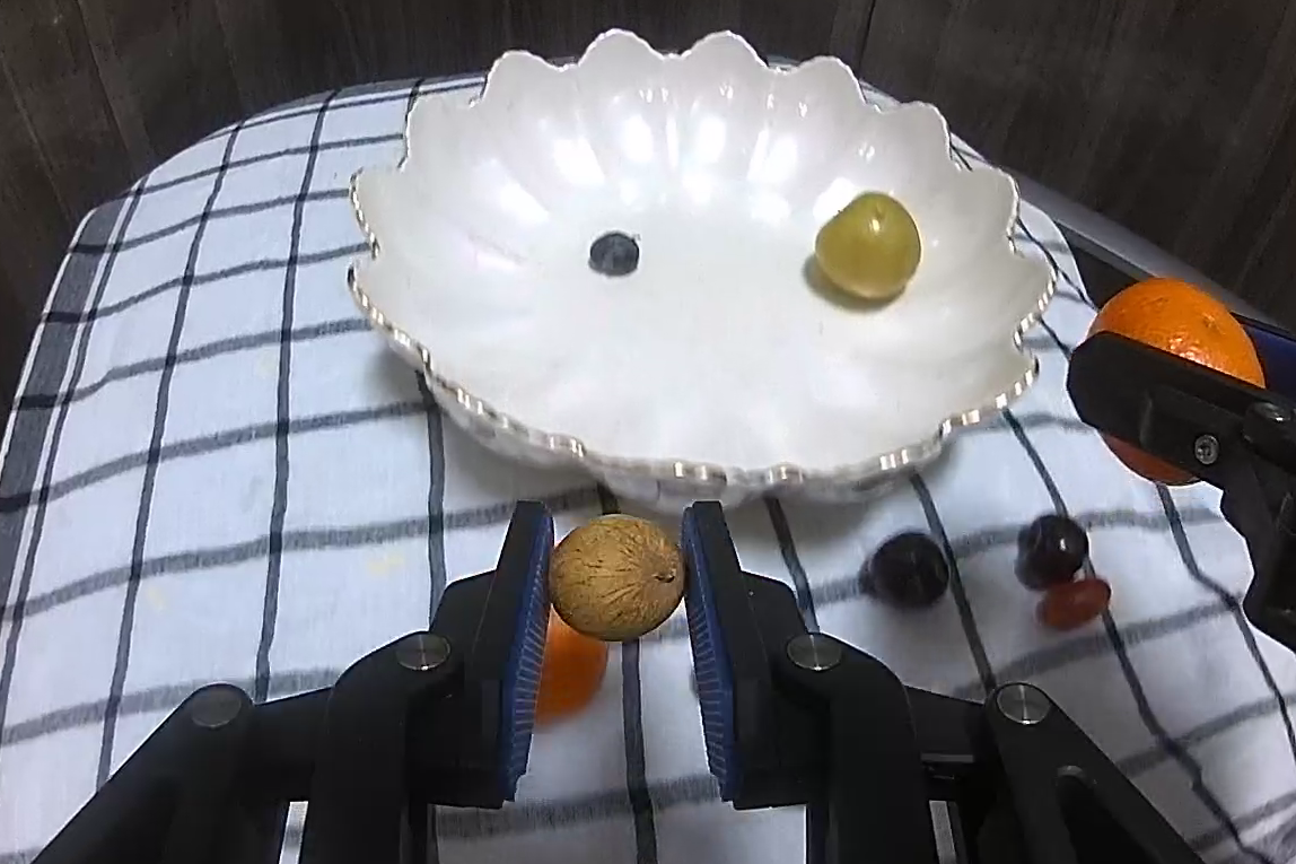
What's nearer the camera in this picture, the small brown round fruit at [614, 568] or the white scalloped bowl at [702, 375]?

the small brown round fruit

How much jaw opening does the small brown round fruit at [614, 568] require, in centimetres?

roughly 2.2 cm

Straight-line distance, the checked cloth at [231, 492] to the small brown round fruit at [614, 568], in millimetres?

roughly 195 mm

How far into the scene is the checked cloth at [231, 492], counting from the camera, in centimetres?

roughly 23.3 cm

